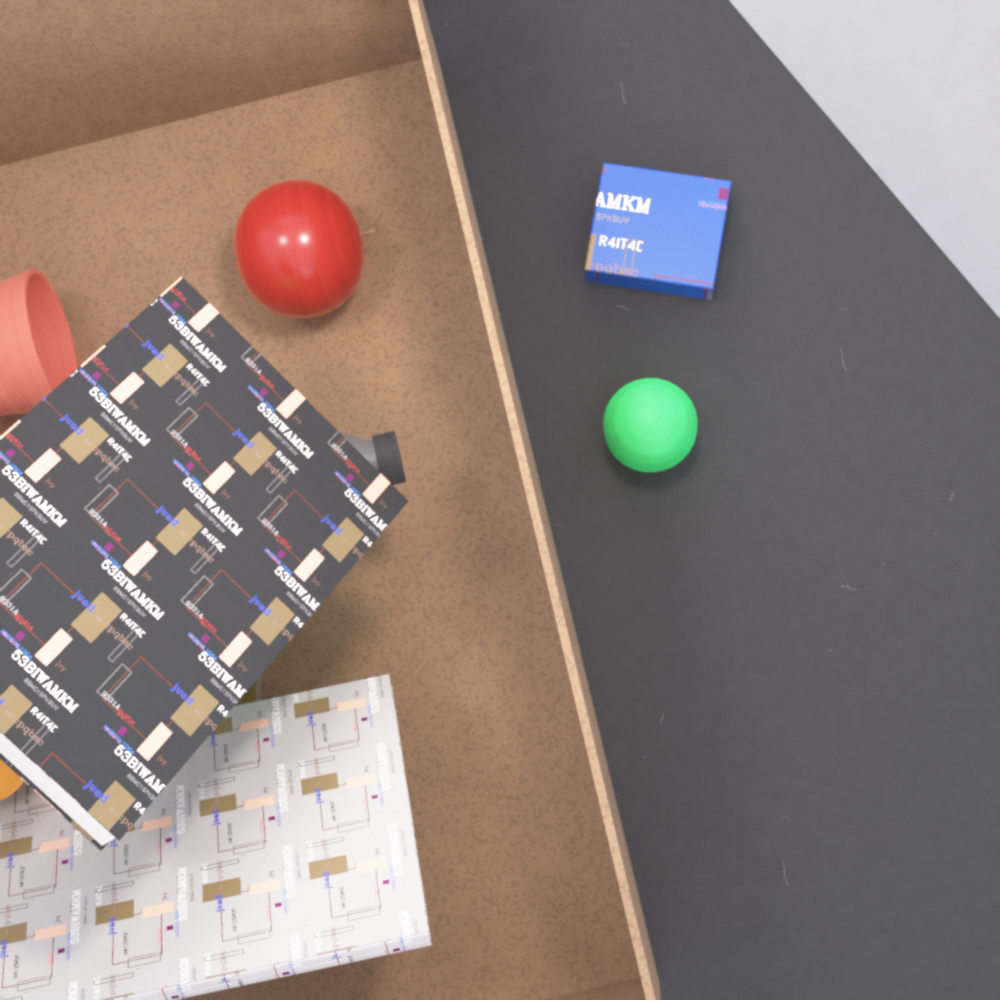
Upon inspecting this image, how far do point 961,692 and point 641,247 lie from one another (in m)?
0.33

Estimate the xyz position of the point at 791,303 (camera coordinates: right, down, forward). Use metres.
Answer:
(0.182, -0.123, 1.055)

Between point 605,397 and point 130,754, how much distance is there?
405 millimetres

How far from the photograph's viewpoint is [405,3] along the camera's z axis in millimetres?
1015

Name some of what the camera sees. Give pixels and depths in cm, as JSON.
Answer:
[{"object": "ball", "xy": [650, 425], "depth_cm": 99.3}, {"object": "box", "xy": [657, 231], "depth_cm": 104.1}]

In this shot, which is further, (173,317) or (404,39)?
(404,39)

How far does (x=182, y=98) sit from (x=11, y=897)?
0.51 m

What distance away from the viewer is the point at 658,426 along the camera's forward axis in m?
0.99

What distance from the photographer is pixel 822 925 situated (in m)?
1.00

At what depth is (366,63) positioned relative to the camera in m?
1.08

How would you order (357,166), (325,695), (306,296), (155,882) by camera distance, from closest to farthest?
(155,882), (325,695), (306,296), (357,166)

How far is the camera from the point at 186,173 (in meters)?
1.10

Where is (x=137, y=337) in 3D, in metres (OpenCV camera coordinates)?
(-0.185, -0.083, 0.863)

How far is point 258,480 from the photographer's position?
0.87 m

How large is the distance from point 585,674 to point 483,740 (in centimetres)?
7.4

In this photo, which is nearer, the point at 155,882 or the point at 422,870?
the point at 155,882

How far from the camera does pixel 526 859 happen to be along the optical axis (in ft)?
3.33

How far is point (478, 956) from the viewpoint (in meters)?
1.01
